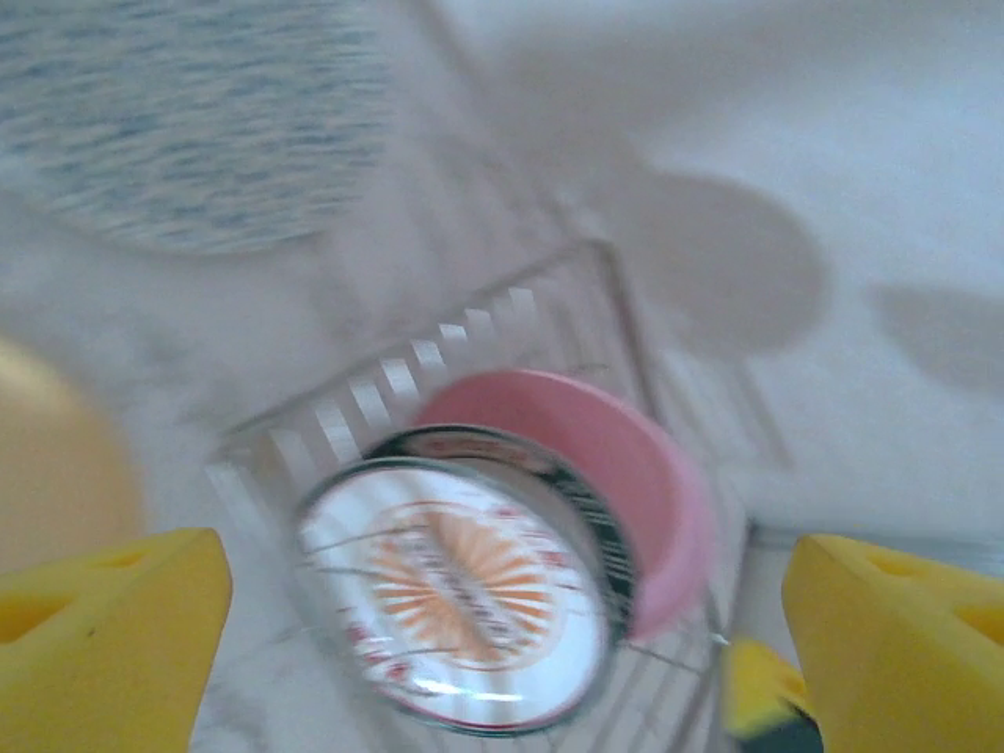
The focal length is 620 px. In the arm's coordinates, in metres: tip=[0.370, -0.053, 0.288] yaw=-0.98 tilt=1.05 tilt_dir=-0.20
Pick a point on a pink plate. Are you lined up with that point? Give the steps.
Pink plate: at (650, 482)
Going straight down, the gripper lands at: (38, 491)
Gap right in the picture ~ 0.237 m
Gap up in the picture ~ 0.006 m
Picture right, in the arm's axes = (cos(yaw), sin(yaw)) = (cos(-0.98), sin(-0.98)) = (0.557, -0.830)
Picture up, in the arm's axes = (-sin(yaw), cos(yaw)) = (0.830, 0.557)
Move = gap right * picture right + gap up * picture up = 0.237 * (0.557, -0.830) + 0.006 * (0.830, 0.557) = (0.137, -0.193) m
Goal = tip + move = (0.370, -0.053) + (0.137, -0.193) = (0.507, -0.246) m
Distance to move = sqrt(0.137**2 + (-0.193)**2) = 0.237 m
Lined up (within 0.02 m)? 0.237 >= 0.02, so no
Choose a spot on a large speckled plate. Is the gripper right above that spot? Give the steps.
Large speckled plate: at (190, 126)
Going straight down, the gripper lands at: (38, 491)
Gap right in the picture ~ 0.047 m
Gap up in the picture ~ 0.189 m
Picture right, in the arm's axes = (cos(yaw), sin(yaw)) = (cos(-0.98), sin(-0.98)) = (0.557, -0.830)
Picture up, in the arm's axes = (-sin(yaw), cos(yaw)) = (0.830, 0.557)
Move = gap right * picture right + gap up * picture up = 0.047 * (0.557, -0.830) + 0.189 * (0.830, 0.557) = (0.183, 0.066) m
Goal = tip + move = (0.370, -0.053) + (0.183, 0.066) = (0.553, 0.013) m
Distance to move = sqrt(0.183**2 + 0.066**2) = 0.195 m
Lined up (within 0.02 m)? 0.195 >= 0.02, so no
